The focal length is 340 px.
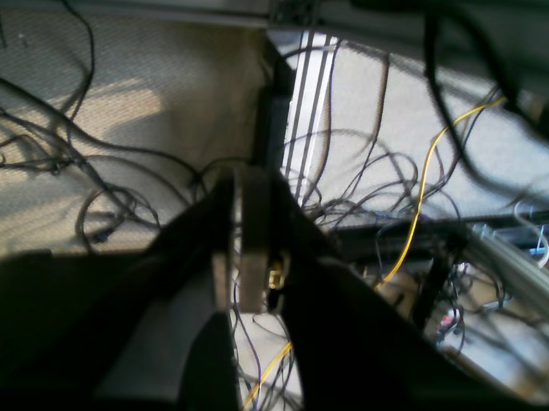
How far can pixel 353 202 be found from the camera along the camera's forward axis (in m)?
0.841

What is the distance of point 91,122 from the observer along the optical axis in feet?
1.924

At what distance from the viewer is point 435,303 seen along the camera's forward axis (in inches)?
41.21

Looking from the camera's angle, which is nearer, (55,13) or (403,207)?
(55,13)

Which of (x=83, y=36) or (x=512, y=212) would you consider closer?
(x=83, y=36)

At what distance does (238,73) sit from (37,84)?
0.344 meters

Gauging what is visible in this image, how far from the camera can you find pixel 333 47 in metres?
0.583

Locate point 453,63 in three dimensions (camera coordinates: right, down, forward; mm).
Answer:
(132, -105, 265)

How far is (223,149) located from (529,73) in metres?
0.529

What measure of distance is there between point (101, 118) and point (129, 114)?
0.166 feet

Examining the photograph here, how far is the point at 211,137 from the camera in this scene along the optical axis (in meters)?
0.658

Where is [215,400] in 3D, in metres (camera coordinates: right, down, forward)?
(-0.081, 0.269, 0.448)

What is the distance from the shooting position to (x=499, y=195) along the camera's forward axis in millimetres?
978

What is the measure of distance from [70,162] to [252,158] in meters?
0.352

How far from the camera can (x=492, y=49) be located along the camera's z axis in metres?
0.228

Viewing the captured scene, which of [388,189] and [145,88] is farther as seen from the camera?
[388,189]

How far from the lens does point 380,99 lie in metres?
0.728

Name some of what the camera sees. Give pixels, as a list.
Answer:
- yellow cable (423, 175)
